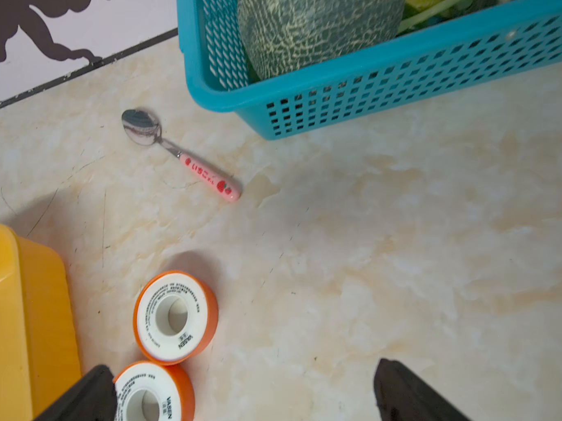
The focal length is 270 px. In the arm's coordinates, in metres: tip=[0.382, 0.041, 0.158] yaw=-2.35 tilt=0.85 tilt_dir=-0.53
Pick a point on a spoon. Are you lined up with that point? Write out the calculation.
Spoon: pixel (177, 154)
Where the gripper would land, going straight down: (295, 352)
Gap right in the picture ≈ -0.120 m
Gap up in the picture ≈ 0.189 m
Picture right, in the arm's axes = (cos(yaw), sin(yaw)) = (cos(-2.35), sin(-2.35)) = (-0.703, -0.711)
Picture up, in the arm's axes = (-sin(yaw), cos(yaw)) = (0.711, -0.703)
Move = gap right × picture right + gap up × picture up = -0.120 × (-0.703, -0.711) + 0.189 × (0.711, -0.703) = (0.219, -0.048) m
New position = tip + move = (0.382, 0.041) + (0.219, -0.048) = (0.601, -0.007) m
Length of the move = √(0.219² + (-0.048)²) = 0.224 m
Lined up (within 0.02 m)? 0.224 ≥ 0.02, so no
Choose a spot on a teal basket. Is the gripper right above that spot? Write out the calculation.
Teal basket: pixel (372, 92)
Where the gripper would land, going straight down: (295, 352)
Gap right in the picture ≈ 0.077 m
Gap up in the picture ≈ 0.182 m
Picture right, in the arm's axes = (cos(yaw), sin(yaw)) = (cos(-2.35), sin(-2.35)) = (-0.703, -0.711)
Picture up, in the arm's axes = (-sin(yaw), cos(yaw)) = (0.711, -0.703)
Move = gap right × picture right + gap up × picture up = 0.077 × (-0.703, -0.711) + 0.182 × (0.711, -0.703) = (0.075, -0.183) m
New position = tip + move = (0.382, 0.041) + (0.075, -0.183) = (0.457, -0.142) m
Length of the move = √(0.075² + (-0.183)²) = 0.198 m
Lined up (within 0.02 m)? 0.198 ≥ 0.02, so no
